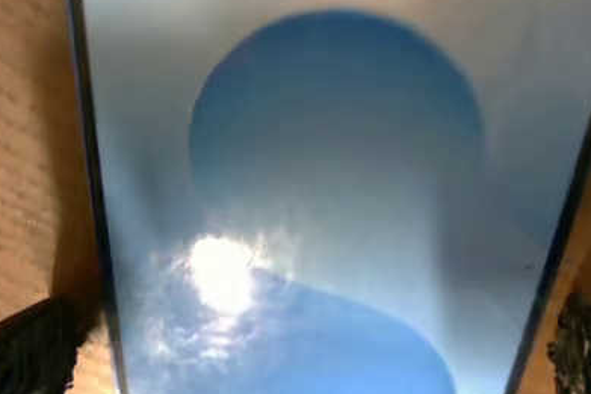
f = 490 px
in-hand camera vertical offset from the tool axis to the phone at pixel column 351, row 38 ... up by 5.6 cm
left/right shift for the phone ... right by 0.5 cm
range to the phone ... 6.9 cm
